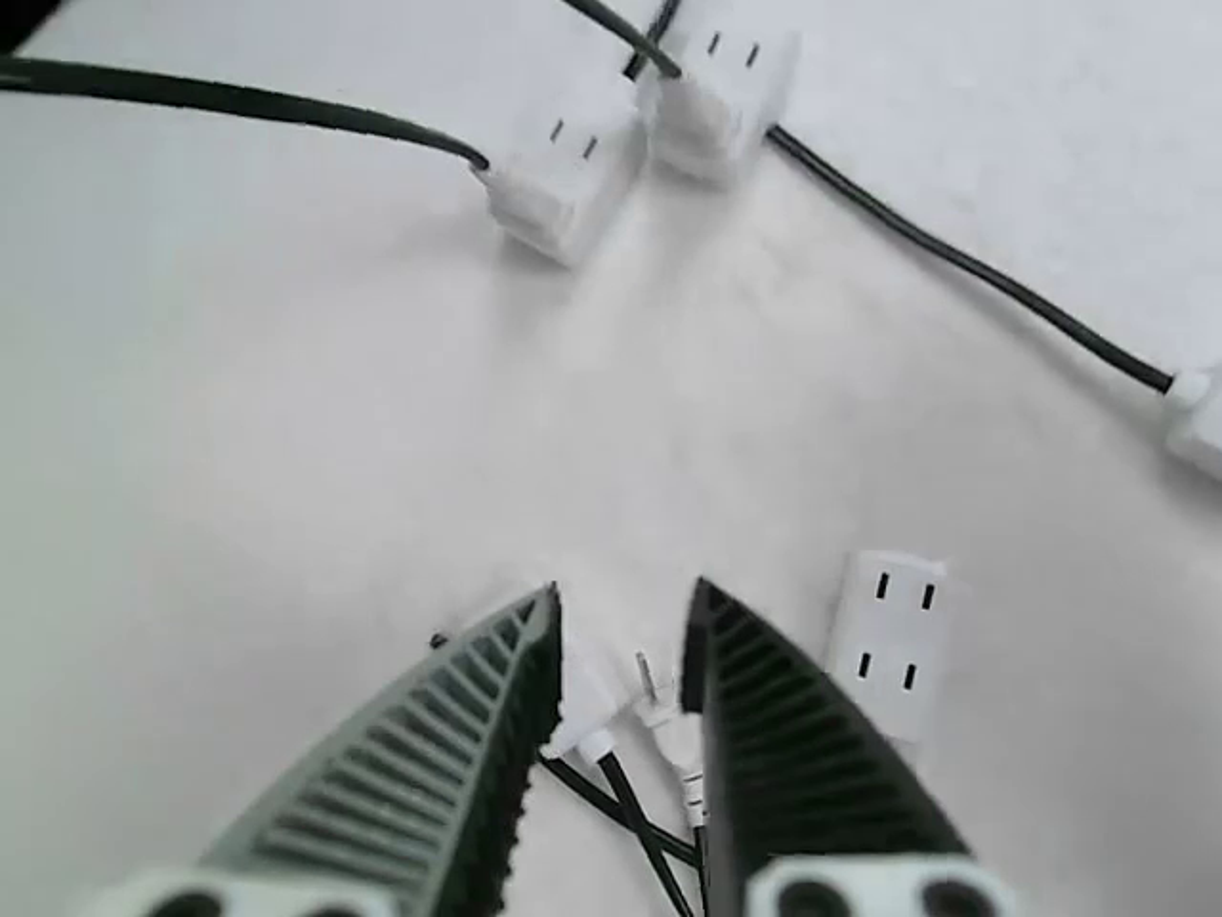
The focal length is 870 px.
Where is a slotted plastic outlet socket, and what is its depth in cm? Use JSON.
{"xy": [892, 639], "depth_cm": 23.1}
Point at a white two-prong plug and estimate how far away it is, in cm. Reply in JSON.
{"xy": [653, 703], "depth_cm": 24.1}
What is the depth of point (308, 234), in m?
0.253
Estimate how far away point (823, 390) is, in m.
0.230
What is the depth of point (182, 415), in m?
0.265
